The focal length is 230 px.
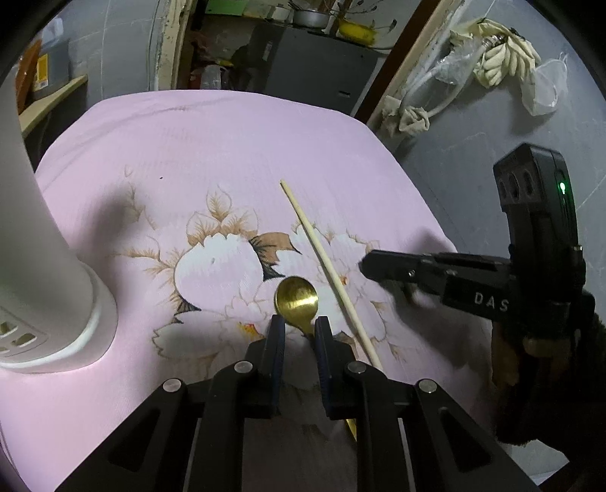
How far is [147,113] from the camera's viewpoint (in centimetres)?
17.5

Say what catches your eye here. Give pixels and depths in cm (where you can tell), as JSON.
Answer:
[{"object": "white holder", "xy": [49, 287]}, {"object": "gold spoon", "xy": [296, 298], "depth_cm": 13.3}, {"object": "pink-clothed desk", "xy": [235, 151], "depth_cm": 18.8}, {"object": "chopstick", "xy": [325, 261], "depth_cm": 15.9}]

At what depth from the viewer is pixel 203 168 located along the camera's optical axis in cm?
16.6

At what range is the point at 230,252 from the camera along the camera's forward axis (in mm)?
135

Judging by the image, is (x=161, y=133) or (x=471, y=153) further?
(x=471, y=153)

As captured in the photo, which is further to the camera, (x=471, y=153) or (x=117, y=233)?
(x=471, y=153)

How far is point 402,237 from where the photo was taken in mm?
213

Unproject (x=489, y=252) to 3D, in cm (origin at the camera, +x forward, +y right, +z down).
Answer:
(51.5, 55.8, -3.4)

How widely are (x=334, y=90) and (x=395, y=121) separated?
0.49 m

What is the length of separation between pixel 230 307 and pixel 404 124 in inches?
28.72

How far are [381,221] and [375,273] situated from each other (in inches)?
2.86

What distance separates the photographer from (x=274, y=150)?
0.685 feet

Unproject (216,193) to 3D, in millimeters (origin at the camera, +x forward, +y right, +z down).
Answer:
(158, -61, -51)

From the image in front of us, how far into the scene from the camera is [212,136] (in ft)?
0.62

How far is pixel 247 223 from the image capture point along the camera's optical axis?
152 mm

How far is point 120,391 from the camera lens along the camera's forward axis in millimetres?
79

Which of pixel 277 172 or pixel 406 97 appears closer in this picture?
pixel 277 172

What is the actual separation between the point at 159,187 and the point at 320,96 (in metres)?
1.06
